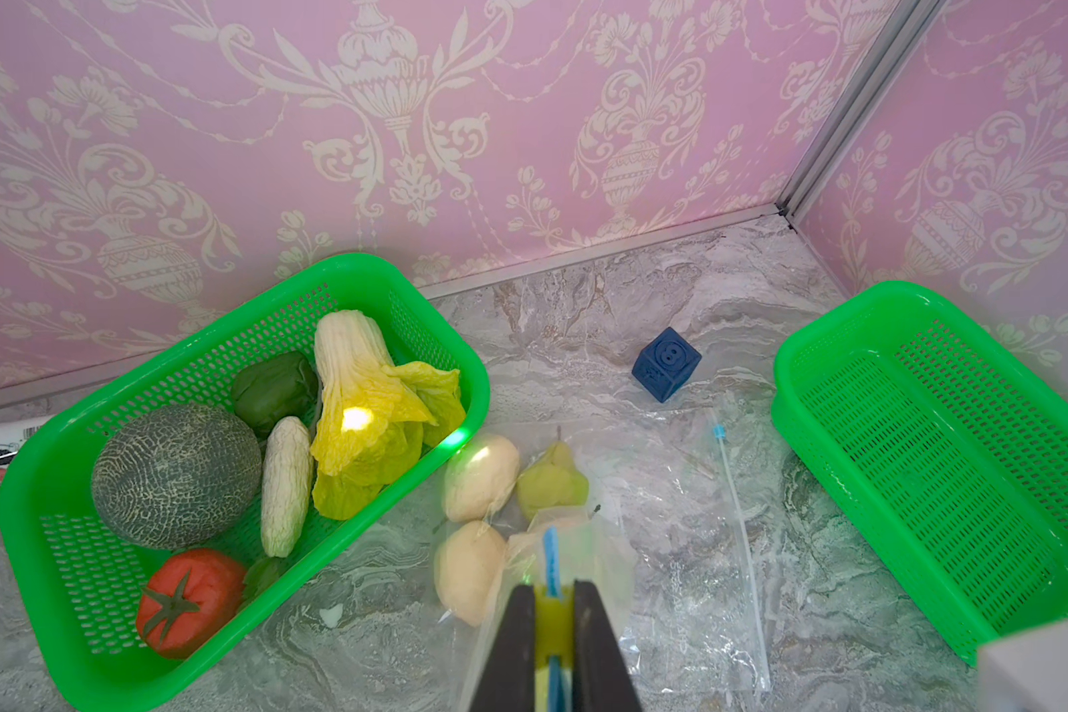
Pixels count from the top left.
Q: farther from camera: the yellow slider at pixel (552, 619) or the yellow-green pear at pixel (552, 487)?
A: the yellow-green pear
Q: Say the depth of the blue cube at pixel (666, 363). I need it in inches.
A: approx. 20.7 inches
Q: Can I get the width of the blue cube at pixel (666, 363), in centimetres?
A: approx. 7.3 centimetres
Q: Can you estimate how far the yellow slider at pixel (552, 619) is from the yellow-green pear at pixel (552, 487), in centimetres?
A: approx. 36.1 centimetres
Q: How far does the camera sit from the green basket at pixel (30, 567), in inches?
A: approx. 13.7 inches
